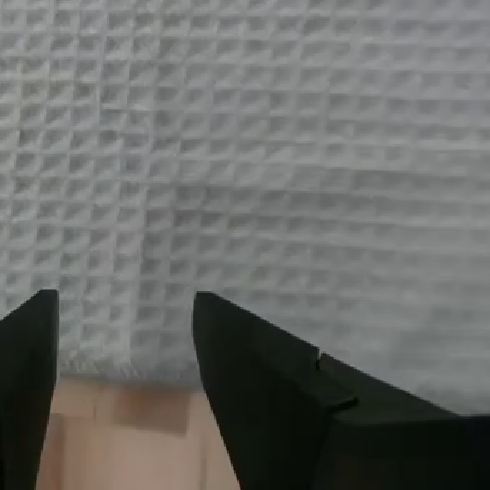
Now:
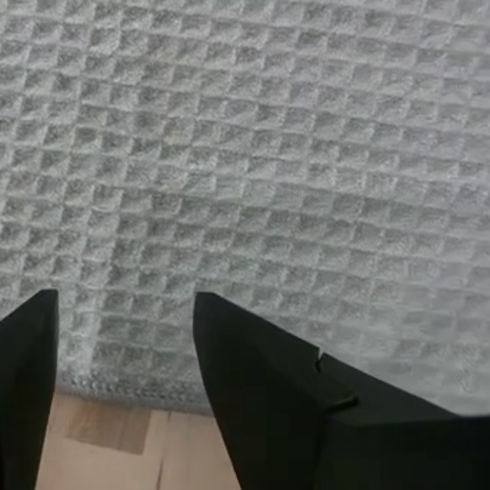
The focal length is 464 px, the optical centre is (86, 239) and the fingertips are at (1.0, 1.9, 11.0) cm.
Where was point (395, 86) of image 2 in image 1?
[404, 60]
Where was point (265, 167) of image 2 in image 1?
[282, 151]
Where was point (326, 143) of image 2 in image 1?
[340, 122]
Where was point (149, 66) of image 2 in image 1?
[162, 67]
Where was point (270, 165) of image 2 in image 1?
[287, 148]
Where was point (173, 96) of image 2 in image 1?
[188, 93]
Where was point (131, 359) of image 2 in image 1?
[167, 345]
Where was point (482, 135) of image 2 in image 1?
out of view
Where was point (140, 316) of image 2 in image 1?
[174, 303]
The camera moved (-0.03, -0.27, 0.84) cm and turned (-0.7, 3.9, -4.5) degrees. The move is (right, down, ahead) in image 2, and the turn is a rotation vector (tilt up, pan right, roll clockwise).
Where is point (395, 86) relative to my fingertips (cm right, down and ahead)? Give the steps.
In image 1: (404, 60)
Lens distortion: small, but there's too little parallax to triangulate reliably
Depth by eye ≈ 12.6 cm
Right of the camera = (x - centre x) × depth / focal length = (395 - 86) × 12.6 / 464 = 8.4 cm
Down from the camera = (y - centre y) × depth / focal length = (86 - 239) × 12.6 / 464 = -4.2 cm
Offset = (right, down, depth) - fingertips = (8.4, -4.2, 12.6) - (1.0, 1.9, 11.0) = (7.4, -6.1, 1.6) cm
Would closing now pinch that exact spot? no
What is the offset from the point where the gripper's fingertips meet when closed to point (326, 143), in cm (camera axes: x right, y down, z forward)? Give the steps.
In image 1: (340, 122)
Lens distortion: small
With the camera's turn undone = (340, 122) rotated by (0.7, -3.9, 4.5) degrees = (309, 139)
Shift in x = 309 - 326 = -17 px
Pixels from centre = 309 - 86 = 223 px
Depth = (focal length × move right - pixels from centre × move ahead) / shift = (464 × (-0.03) - 223 × 0.84) / (-17) = (-13.92 - 187.32) / (-17) = -201.24 / (-17) = 11.8 cm
Right of the camera = (x - centre x) × depth / focal length = (326 - 86) × 11.8 / 464 = 6.1 cm
Down from the camera = (y - centre y) × depth / focal length = (143 - 239) × 11.8 / 464 = -2.4 cm
Offset = (right, down, depth) - fingertips = (6.1, -2.4, 11.8) - (1.0, 1.9, 11.0) = (5.1, -4.3, 0.8) cm
Would closing now pinch that exact spot? no
